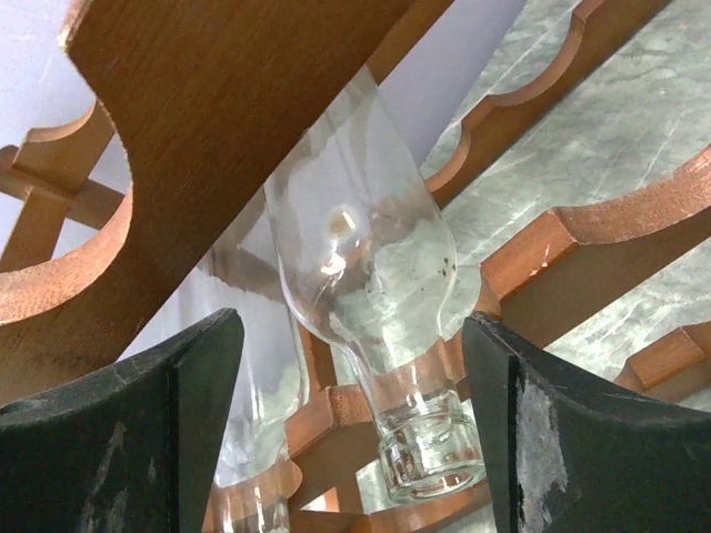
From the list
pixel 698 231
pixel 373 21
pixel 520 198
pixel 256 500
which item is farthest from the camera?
pixel 520 198

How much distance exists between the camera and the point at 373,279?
0.451 ft

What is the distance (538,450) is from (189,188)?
78 mm

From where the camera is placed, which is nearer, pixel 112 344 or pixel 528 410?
pixel 528 410

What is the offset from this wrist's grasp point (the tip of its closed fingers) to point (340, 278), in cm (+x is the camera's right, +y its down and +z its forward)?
(-0.3, -1.5, -1.2)

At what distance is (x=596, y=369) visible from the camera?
0.827ft

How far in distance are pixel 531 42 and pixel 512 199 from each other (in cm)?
14.5

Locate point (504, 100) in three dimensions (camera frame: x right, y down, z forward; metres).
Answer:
(0.105, -0.116, 0.333)

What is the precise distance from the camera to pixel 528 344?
4.39 inches

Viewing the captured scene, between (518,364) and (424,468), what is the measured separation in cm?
4.5

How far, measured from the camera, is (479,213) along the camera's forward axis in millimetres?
356

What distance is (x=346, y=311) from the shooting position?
0.454 feet

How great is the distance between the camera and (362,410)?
0.541 feet

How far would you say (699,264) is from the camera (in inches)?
9.15

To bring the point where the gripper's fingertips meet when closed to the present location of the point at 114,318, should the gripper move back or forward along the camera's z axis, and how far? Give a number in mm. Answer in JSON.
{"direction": "back", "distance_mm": 44}

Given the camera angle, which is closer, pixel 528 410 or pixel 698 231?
pixel 528 410

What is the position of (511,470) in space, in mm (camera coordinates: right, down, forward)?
(33, 43, 101)

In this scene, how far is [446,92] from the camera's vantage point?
43.1 centimetres

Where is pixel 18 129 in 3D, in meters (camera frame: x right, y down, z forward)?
(-0.227, -0.092, 0.328)

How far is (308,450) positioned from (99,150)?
0.757ft

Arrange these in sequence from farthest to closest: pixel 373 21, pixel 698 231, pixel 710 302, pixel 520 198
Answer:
pixel 520 198
pixel 710 302
pixel 698 231
pixel 373 21

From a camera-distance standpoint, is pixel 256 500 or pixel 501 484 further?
pixel 256 500

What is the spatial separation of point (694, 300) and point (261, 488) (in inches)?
8.56

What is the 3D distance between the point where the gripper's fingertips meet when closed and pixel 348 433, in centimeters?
4.3

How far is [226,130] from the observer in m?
0.081

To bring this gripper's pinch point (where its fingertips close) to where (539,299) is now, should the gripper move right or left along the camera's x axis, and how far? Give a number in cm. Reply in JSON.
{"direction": "right", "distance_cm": 5.2}

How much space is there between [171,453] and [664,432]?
9.0 centimetres
